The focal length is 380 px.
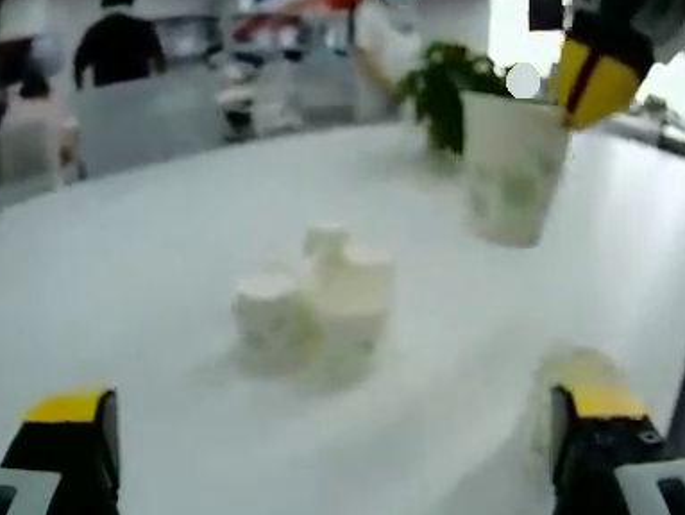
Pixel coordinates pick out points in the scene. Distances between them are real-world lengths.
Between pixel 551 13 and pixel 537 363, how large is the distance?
7.040 ft

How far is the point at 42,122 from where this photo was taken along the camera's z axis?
1.364 metres

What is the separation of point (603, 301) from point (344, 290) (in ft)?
1.153

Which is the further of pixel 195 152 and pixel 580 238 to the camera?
pixel 195 152

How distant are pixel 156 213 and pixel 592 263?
758mm

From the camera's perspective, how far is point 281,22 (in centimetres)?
464.3

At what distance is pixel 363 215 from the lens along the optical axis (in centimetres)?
64.3

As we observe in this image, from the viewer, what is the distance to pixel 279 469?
0.247 m

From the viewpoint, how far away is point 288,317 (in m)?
0.309

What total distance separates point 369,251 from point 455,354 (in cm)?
13.2

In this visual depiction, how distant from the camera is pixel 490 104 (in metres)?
0.181

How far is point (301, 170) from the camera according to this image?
2.879 feet

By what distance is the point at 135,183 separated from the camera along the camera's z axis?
0.839 m

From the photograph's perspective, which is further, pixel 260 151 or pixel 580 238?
pixel 260 151

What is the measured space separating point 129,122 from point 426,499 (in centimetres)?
112.1

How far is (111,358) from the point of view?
33.1 cm

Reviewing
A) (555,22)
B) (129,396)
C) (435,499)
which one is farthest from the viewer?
(555,22)

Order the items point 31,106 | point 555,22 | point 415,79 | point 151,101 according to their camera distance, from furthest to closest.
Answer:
point 555,22 → point 31,106 → point 151,101 → point 415,79

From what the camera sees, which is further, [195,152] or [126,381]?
[195,152]

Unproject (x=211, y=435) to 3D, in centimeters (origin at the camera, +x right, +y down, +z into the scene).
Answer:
(-10.2, 14.4, 26.8)

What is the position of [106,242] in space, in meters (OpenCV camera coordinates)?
(-0.396, -0.020, 0.553)

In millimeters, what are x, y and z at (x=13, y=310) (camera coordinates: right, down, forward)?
(-448, 83, 374)

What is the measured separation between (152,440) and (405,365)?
0.759 feet
